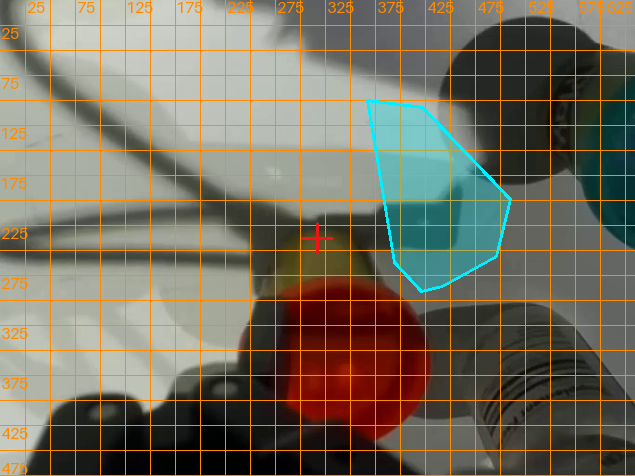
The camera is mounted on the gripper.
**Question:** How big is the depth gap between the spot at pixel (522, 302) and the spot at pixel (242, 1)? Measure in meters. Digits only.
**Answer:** 0.048

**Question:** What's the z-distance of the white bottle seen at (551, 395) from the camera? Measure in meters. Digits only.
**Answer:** 0.193

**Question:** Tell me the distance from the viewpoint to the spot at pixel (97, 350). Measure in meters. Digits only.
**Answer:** 0.235

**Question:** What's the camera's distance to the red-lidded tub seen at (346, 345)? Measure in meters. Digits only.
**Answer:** 0.176

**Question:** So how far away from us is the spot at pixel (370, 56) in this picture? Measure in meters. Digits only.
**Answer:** 0.199

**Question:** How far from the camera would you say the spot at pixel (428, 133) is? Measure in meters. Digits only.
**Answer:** 0.210

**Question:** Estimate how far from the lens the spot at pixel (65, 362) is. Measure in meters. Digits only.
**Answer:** 0.236

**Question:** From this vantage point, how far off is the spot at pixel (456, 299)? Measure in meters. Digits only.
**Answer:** 0.236

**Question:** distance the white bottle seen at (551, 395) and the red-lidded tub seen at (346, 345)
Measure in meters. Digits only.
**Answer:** 0.064

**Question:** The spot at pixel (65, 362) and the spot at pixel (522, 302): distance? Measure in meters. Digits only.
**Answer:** 0.159

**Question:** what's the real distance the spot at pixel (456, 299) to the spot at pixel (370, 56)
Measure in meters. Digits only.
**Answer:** 0.090

